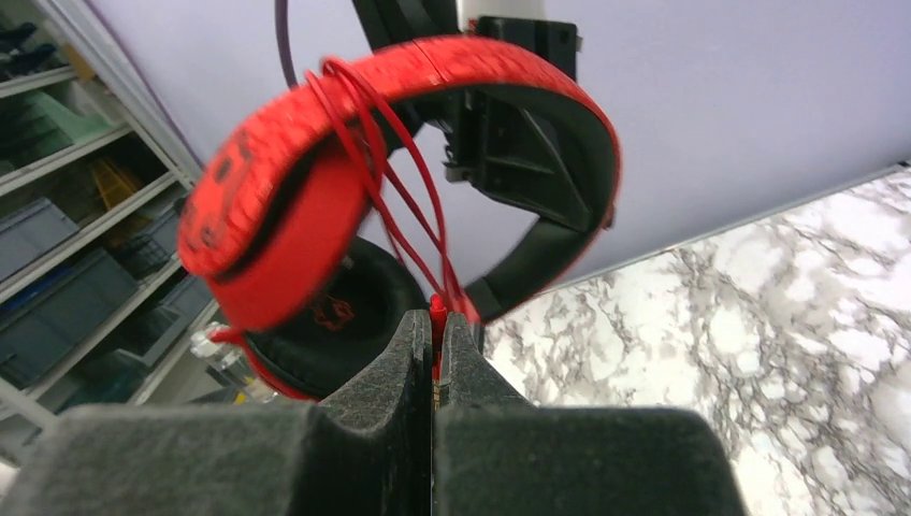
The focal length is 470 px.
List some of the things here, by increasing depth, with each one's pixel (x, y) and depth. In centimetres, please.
- clear plastic bottle: [229, 360], 95.1 cm
- metal shelving unit: [25, 412], 160.5 cm
- gray plastic bin: [35, 334], 167.6 cm
- gray plastic bin: [27, 234], 179.4 cm
- gray plastic bin: [146, 338], 212.1 cm

